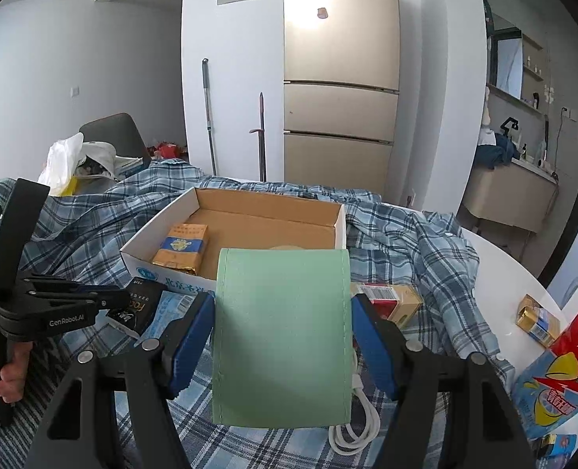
Q: Which is nearer to us in this shot, the surface at (x=391, y=96) or the surface at (x=471, y=168)?
A: surface at (x=391, y=96)
Q: Give the depth of the surface at (x=385, y=296) relative to the camera. [m] Digits only.
A: 0.169
Q: Which has the larger distance to the camera, the surface at (x=271, y=55) or the surface at (x=122, y=62)?
A: surface at (x=122, y=62)
Q: How far away does the surface at (x=324, y=380) sit from the point where this was shot, in m? Digits only.
A: 0.095
Q: How far are the surface at (x=324, y=380) and the surface at (x=385, y=296) from each other, in m? Digits only.
A: 0.095
Q: The surface at (x=273, y=416) — depth, in m? Digits only.
A: 0.086
Q: What distance is there between the surface at (x=391, y=96) and the surface at (x=471, y=168), in m? Digits only.
A: 0.660
